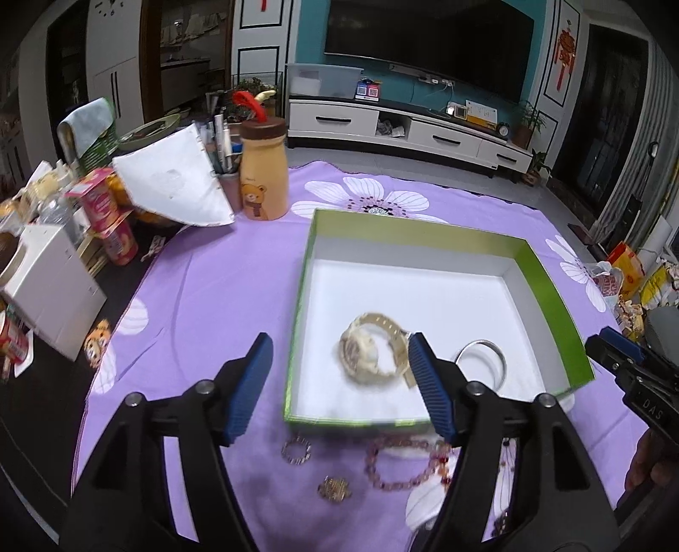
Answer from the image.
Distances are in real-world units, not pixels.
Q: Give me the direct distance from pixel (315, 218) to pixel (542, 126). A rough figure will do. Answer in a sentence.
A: The distance is about 2777 millimeters.
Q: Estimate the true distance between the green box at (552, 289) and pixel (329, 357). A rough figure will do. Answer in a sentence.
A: It comes to 260 millimeters.
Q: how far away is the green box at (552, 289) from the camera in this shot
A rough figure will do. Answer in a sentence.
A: It's 225 millimeters away.
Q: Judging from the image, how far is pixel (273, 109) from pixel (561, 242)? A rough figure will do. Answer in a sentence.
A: I get 1853 millimeters.
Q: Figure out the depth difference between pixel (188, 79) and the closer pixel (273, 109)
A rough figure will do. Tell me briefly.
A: About 601 millimeters further away.
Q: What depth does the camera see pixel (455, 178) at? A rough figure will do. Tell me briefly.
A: Roughly 1718 millimeters.
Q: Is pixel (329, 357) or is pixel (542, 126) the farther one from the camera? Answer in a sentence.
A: It's pixel (542, 126).
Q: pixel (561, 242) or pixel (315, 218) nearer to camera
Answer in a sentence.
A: Pixel (315, 218) is closest.
